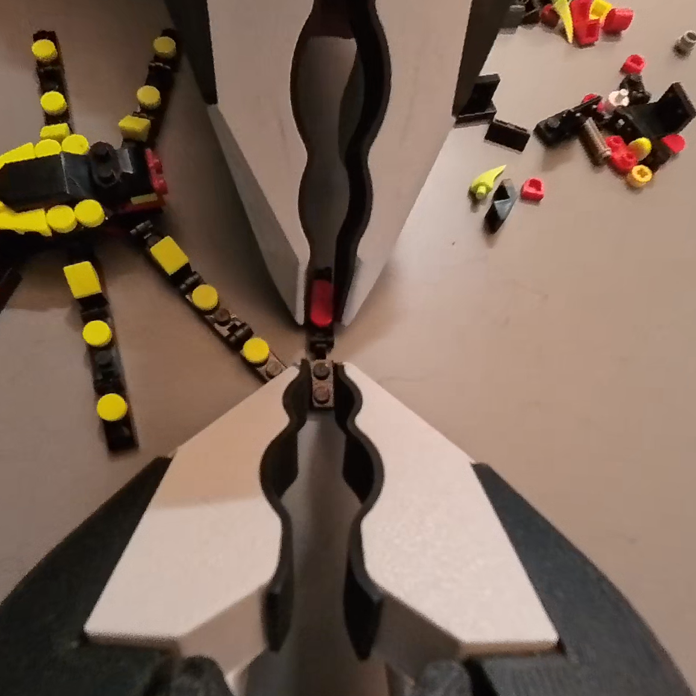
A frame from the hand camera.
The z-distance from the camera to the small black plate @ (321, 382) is fifteen centimetres.
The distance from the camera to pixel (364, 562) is seven centimetres.
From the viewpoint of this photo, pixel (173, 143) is eighteen centimetres away.
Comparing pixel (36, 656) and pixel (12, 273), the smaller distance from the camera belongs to pixel (36, 656).
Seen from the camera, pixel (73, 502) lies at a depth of thirteen centimetres.
